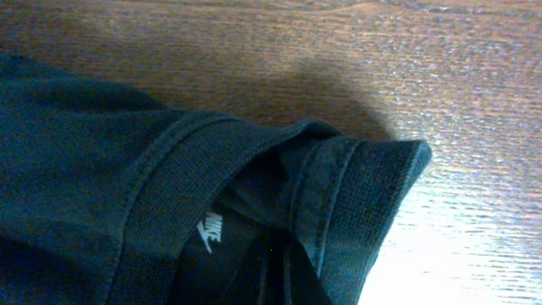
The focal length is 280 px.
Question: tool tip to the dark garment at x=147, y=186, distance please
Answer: 45 mm

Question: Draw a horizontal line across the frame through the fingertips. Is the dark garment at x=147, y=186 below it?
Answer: no

